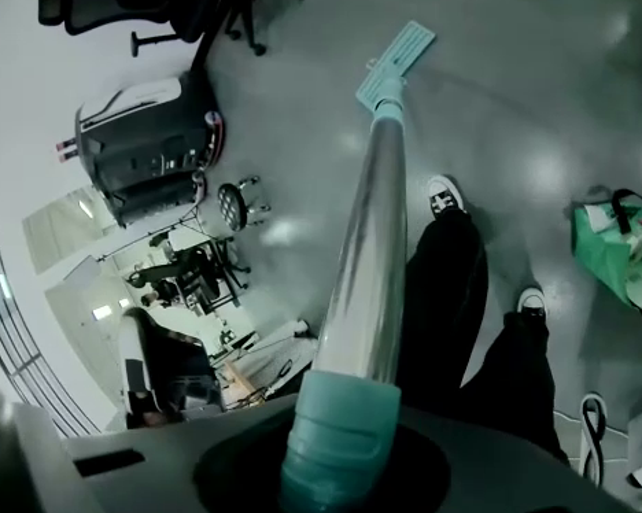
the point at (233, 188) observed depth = 1.34m
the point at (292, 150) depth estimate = 1.11m
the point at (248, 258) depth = 2.12m
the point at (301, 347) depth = 1.71m
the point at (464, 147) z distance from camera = 0.57m
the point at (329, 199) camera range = 1.06m
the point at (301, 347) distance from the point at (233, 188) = 1.38m
